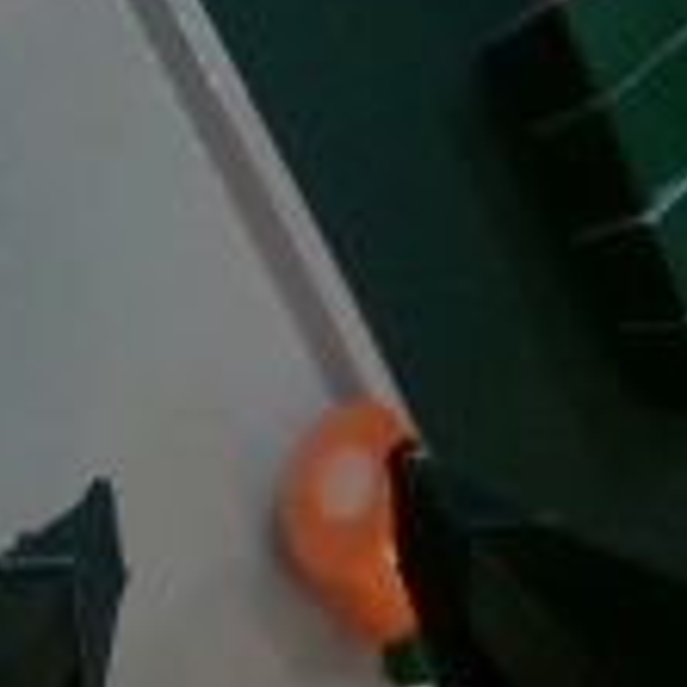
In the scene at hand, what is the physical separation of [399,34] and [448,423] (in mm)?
81

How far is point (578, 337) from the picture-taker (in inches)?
11.31

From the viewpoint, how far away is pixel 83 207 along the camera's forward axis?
9.62 inches

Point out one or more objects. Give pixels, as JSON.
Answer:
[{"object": "carrot", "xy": [331, 504]}]

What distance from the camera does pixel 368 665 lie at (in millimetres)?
267

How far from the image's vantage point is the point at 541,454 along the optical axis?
281 millimetres

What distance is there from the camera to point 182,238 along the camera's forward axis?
25.2 cm

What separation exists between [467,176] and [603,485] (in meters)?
0.077

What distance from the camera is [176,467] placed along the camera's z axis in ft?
0.822

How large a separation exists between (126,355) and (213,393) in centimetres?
2.4

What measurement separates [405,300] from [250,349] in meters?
0.044

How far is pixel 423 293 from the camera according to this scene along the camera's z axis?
0.271 meters

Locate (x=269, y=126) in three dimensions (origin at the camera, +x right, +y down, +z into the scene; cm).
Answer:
(-2.0, -4.3, 26.0)

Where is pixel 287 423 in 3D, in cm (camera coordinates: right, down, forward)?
(-1.5, 1.6, 26.0)

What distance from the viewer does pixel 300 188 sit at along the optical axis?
0.262 meters
